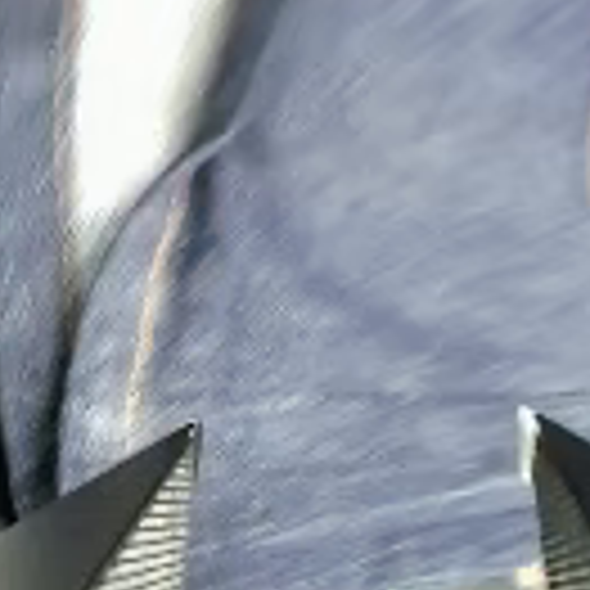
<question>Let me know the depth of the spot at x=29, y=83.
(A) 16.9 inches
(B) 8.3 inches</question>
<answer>(B)</answer>
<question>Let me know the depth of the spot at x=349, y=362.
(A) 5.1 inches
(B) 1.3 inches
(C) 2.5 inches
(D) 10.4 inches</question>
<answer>(D)</answer>
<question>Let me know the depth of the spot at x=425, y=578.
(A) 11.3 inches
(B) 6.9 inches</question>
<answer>(A)</answer>
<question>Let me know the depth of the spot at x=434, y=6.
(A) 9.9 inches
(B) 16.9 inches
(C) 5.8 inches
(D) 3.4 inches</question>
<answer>(A)</answer>
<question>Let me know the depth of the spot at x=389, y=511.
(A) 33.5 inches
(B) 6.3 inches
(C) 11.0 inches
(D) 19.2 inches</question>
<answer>(C)</answer>
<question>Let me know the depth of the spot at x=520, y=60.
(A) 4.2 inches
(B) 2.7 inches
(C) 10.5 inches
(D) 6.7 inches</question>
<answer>(C)</answer>
